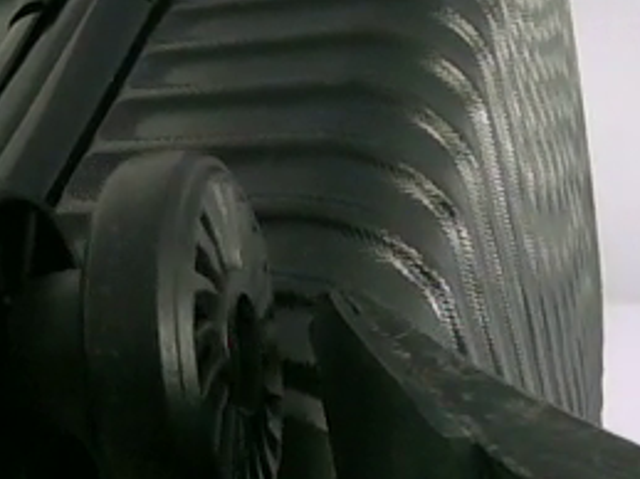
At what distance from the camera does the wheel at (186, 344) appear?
11.2 cm
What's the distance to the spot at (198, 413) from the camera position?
11.3 cm
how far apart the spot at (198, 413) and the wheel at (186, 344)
0.8 cm
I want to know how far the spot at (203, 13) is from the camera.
25.3 cm
